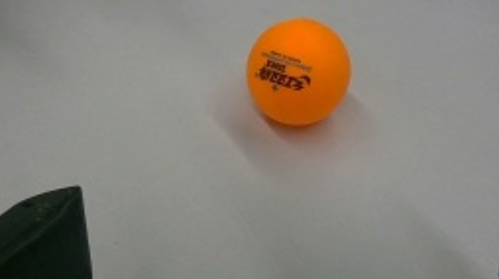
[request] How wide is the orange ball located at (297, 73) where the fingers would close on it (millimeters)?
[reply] 37 mm.
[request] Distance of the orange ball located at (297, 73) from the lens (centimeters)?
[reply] 14.7 cm.
